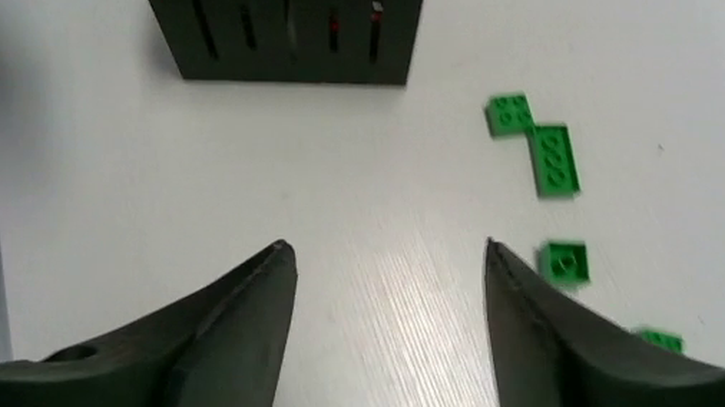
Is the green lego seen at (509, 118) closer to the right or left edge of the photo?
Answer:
Right
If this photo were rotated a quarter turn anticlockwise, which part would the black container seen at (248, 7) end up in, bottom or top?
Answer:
Bottom
